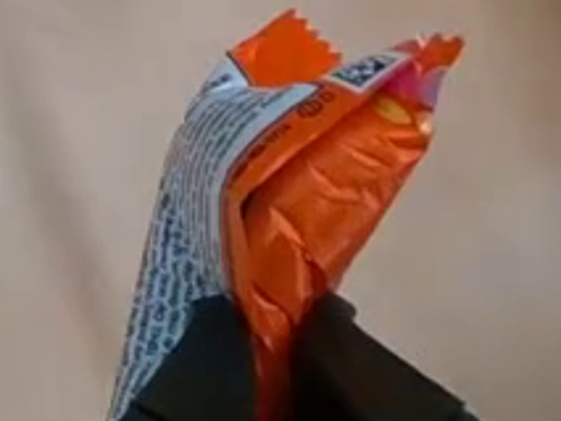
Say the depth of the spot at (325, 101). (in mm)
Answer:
99 millimetres
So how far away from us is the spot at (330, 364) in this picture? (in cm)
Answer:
8.7 centimetres
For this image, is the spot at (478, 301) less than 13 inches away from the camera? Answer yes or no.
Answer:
yes
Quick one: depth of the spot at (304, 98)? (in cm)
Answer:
10.0 centimetres
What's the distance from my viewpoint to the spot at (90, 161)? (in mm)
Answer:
202 millimetres
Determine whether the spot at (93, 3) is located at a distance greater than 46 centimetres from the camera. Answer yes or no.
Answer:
no
